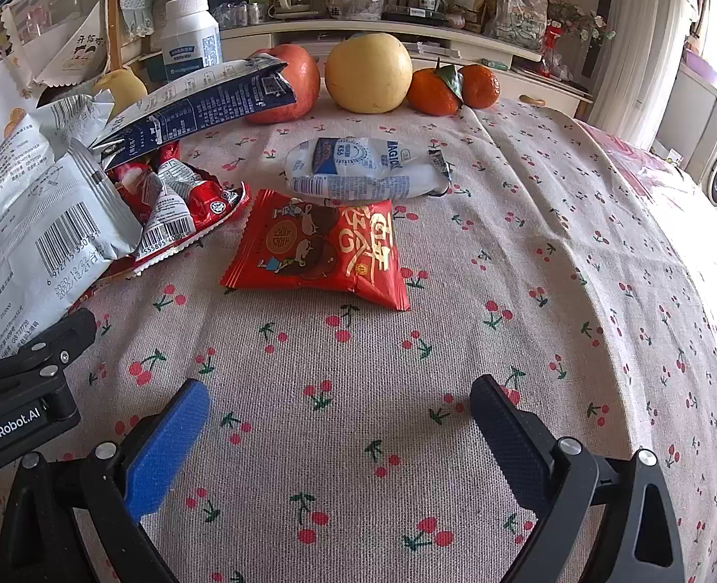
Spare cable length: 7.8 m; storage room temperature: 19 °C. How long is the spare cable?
7.8 m
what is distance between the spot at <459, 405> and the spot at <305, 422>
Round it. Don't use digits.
Two inches
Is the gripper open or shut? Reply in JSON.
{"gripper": "open"}
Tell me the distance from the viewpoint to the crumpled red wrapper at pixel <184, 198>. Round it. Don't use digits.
Six inches
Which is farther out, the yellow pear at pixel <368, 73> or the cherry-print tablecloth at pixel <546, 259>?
The yellow pear
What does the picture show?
A robot gripper reaches over a cherry-patterned tablecloth with snack packets, fruit and a white bottle on it.
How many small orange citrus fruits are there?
There are two small orange citrus fruits.
